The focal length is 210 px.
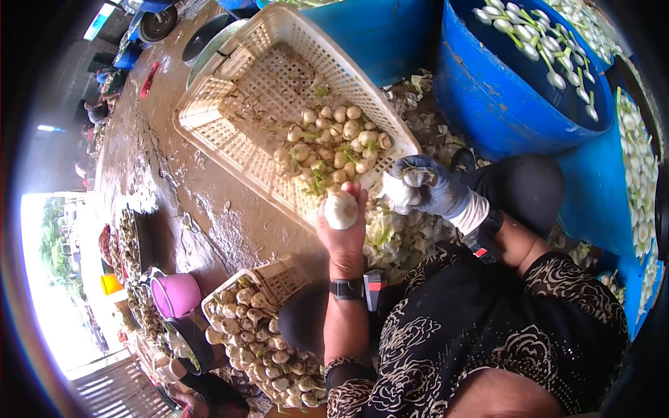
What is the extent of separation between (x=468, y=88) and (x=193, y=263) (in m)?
1.356

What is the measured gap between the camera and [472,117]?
1.611 feet

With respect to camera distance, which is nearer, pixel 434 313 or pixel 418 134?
pixel 434 313

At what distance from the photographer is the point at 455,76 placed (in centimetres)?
42.2

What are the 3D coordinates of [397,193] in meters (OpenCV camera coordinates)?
(0.063, -0.023, 0.271)

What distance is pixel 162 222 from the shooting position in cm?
93.0

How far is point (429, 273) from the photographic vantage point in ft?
1.311

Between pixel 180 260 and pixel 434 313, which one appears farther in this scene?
pixel 180 260

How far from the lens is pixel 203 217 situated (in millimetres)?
878

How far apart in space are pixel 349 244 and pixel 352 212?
0.052 m

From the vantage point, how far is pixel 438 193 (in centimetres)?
26.9

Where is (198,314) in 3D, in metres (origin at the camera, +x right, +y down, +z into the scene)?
(-0.672, 0.458, 0.690)

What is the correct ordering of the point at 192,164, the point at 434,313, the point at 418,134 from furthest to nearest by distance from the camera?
the point at 192,164
the point at 418,134
the point at 434,313

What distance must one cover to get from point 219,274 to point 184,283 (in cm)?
23.6

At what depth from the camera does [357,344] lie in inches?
12.13

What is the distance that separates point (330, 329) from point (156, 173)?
1425 mm

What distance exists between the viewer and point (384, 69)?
2.148 ft

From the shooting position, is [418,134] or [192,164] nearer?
[418,134]

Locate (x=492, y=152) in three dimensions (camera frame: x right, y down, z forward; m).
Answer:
(0.490, -0.204, 0.585)

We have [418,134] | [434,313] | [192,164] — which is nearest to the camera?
[434,313]

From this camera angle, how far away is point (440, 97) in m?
0.625

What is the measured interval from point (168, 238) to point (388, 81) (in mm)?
1413

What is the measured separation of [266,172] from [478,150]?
67.7cm
